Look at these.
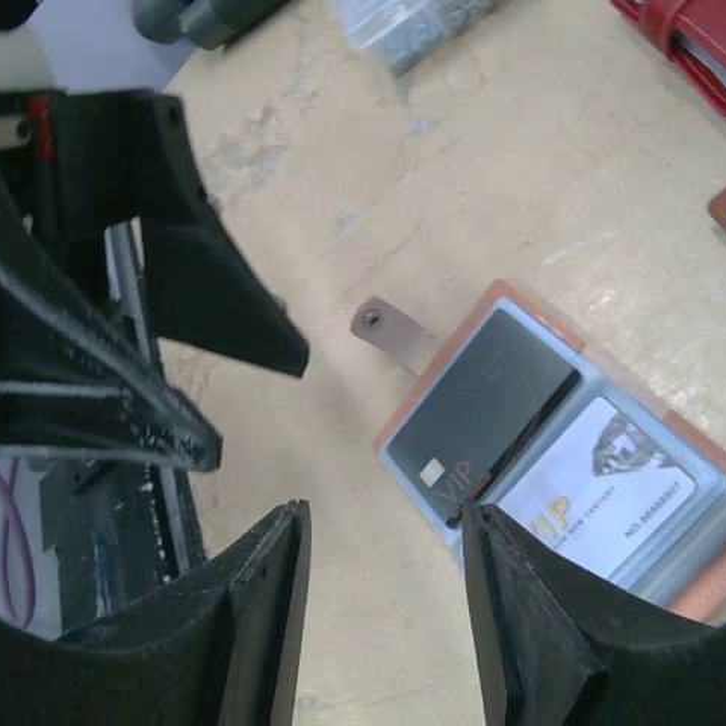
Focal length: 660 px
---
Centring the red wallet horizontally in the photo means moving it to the left.
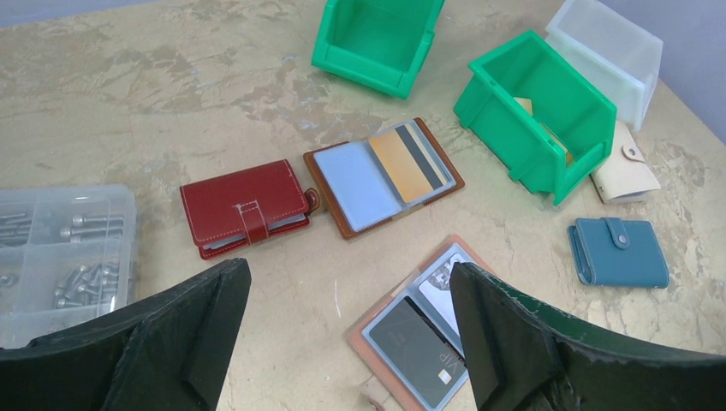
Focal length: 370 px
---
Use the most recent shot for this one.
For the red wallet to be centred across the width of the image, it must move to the right.
